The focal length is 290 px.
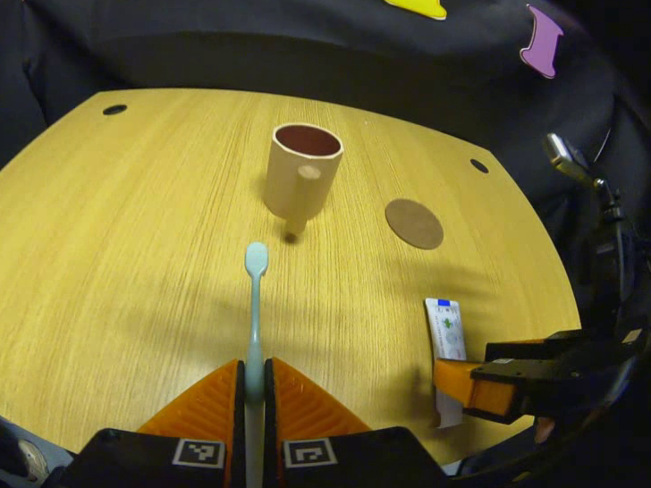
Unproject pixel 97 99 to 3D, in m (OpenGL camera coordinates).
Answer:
(-0.503, 0.402, -0.426)

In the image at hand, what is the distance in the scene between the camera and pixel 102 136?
1.123ft

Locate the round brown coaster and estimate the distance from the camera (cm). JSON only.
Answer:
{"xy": [415, 224], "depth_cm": 38.2}

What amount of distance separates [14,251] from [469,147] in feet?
3.109

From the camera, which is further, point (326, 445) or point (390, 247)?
point (390, 247)

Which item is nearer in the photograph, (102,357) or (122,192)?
(102,357)

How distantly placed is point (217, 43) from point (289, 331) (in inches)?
25.14

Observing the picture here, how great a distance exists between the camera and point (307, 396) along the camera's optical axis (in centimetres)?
11.2

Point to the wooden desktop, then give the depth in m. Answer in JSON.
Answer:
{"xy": [91, 262], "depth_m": 0.215}

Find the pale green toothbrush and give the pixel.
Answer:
(255, 298)

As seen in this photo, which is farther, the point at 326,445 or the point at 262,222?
the point at 262,222

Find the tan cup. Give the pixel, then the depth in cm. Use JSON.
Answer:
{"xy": [301, 177], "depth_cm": 23.9}

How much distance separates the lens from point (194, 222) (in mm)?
285

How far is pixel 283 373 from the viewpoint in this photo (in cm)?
13.4

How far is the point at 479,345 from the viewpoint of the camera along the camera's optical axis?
0.947 feet

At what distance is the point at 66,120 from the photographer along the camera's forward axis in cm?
35.2

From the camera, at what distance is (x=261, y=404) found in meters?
0.118

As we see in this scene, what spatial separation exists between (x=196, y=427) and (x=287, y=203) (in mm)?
253

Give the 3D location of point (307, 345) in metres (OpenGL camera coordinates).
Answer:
(-0.013, -0.100, -0.236)

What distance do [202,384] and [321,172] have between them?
0.733 feet

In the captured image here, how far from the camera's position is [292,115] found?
513 mm
